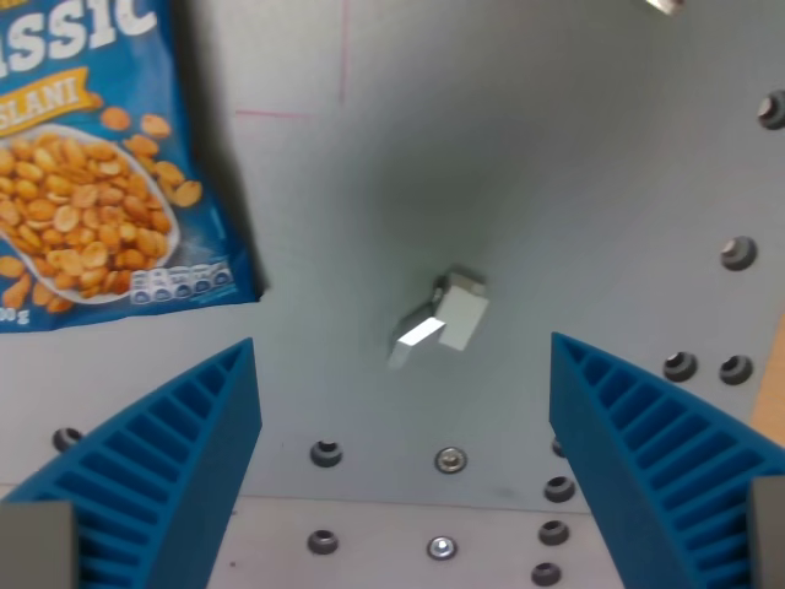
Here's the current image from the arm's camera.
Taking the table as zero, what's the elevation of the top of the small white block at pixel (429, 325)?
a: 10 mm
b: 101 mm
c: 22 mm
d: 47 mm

c

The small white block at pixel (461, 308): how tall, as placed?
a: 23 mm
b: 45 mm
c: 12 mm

a

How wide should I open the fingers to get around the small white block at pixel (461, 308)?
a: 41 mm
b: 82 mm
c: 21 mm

c

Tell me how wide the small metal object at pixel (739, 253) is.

18 mm

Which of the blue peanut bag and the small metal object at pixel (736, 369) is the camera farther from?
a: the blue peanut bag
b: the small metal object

b

